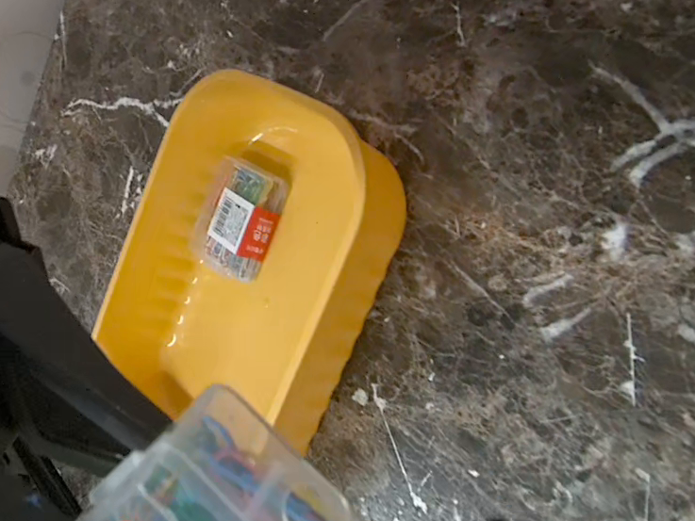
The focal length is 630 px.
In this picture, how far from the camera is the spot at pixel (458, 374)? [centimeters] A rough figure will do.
about 35 centimeters
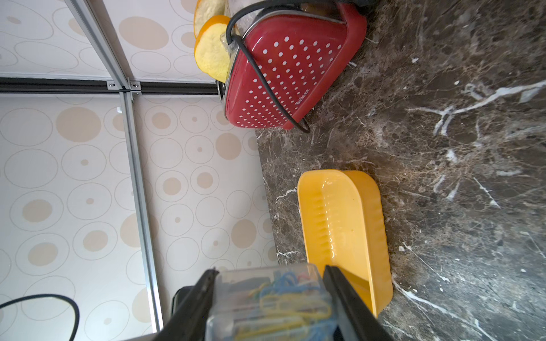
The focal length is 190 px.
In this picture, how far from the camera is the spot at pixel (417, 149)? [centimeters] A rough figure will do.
about 26 centimeters
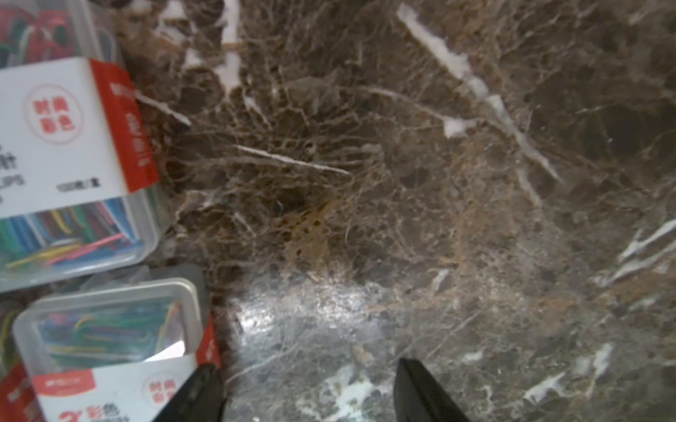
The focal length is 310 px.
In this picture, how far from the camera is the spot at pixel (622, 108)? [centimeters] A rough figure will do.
about 12 centimeters
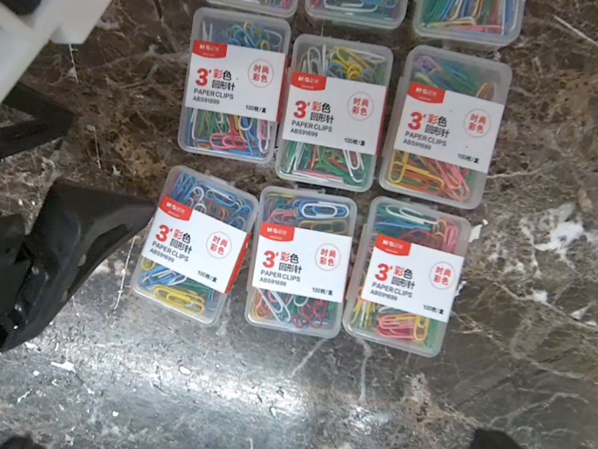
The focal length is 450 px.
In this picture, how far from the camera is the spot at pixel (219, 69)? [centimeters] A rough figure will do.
about 22 centimeters
